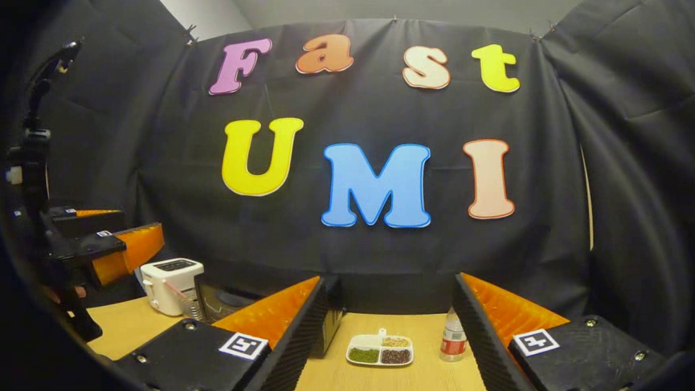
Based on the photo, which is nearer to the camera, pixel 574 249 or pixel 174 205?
pixel 574 249

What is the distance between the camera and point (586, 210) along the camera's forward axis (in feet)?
2.07

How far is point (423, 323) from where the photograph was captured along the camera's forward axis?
2.177ft

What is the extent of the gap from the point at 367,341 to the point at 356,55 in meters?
1.07

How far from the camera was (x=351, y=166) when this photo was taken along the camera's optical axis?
796 millimetres

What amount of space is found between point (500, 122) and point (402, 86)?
0.38 meters

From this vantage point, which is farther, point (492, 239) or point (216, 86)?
point (216, 86)

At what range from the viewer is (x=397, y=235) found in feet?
2.49

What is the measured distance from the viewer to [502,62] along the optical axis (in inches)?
30.98

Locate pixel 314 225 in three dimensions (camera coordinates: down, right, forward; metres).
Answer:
(0.105, -0.103, 0.792)

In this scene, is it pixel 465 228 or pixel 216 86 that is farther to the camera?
pixel 216 86

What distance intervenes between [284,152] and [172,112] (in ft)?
2.15

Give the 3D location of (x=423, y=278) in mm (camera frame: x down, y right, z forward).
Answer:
(294, 225, 732)

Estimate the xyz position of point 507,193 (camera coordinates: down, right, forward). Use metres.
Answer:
(0.001, 0.515, 0.722)

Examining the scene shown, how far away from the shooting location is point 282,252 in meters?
0.80

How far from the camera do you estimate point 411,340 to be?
0.56 meters

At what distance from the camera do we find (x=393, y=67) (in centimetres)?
83.3

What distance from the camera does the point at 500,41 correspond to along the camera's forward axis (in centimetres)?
80.7

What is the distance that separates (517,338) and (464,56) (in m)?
1.10

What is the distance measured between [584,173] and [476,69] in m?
0.63

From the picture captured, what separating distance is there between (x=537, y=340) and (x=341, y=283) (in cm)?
75.2
